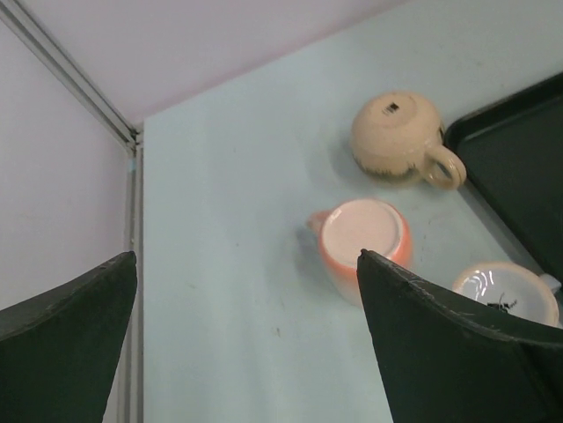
Question: Along the viewing direction, how far away is the spot at [468, 203]?
[a] 26.0 cm
[b] 42.9 cm
[c] 15.8 cm
[d] 70.8 cm
Answer: b

Question: Give the depth of the spot at [398, 20] relative to the camera.
[a] 62.0 cm
[b] 134.2 cm
[c] 28.7 cm
Answer: a

Question: Please compare the spot at [512, 345] and the spot at [392, 45] and say which is nearer to the camera.
[a] the spot at [512, 345]
[b] the spot at [392, 45]
Answer: a

Question: Could you tell me how far apart the spot at [398, 20] and the spot at [42, 149] really are?
[a] 271.4 cm
[b] 57.4 cm
[c] 124.8 cm
Answer: b

